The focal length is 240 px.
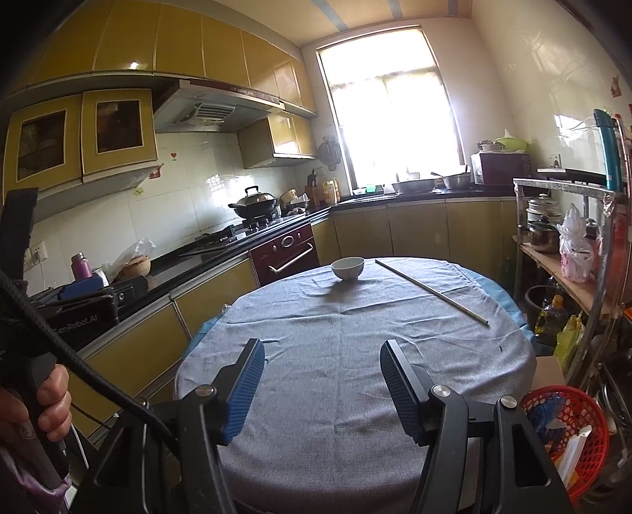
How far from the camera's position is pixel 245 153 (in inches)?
66.34

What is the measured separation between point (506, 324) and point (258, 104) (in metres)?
1.633

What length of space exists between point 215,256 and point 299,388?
2.153 ft

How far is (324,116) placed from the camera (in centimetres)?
200.8

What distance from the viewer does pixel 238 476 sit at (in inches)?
9.28

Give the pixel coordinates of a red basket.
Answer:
(569,431)

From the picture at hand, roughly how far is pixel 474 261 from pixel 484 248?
11.5 cm

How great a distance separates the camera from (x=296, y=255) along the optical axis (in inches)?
53.34

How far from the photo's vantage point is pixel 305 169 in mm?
2282

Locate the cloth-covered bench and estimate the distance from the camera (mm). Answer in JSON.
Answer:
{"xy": [336, 395], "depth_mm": 363}

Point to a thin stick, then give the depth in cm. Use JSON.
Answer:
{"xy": [431, 291], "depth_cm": 61.0}

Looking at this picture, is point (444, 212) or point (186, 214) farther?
point (444, 212)

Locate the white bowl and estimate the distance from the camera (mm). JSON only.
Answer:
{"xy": [348, 268], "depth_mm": 834}

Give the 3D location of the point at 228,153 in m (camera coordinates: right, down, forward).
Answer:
(-0.701, -0.956, 1.587)

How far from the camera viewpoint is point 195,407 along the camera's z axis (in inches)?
2.72

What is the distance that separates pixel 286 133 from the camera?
5.663 feet

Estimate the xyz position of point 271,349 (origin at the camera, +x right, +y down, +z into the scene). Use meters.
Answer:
(-0.110, 0.159, 0.527)

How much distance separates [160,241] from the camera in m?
1.154

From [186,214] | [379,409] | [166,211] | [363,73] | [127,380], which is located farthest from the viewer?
[363,73]

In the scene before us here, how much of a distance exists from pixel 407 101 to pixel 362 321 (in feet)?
7.223

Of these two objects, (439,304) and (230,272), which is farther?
(230,272)
